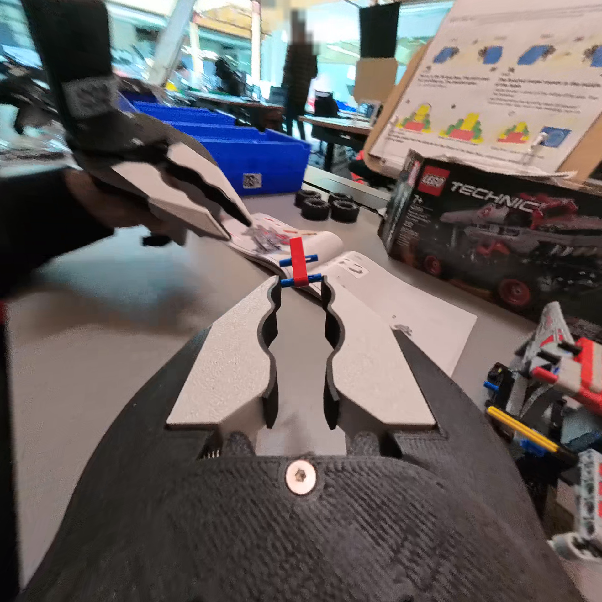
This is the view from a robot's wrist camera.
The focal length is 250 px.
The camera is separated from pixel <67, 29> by 6.3 inches.
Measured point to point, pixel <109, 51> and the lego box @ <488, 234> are 15.6 inches apart.
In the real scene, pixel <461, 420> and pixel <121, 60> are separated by 231.0 inches, point to point.
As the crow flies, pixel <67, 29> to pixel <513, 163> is 19.3 inches.
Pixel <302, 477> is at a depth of 2.1 inches.
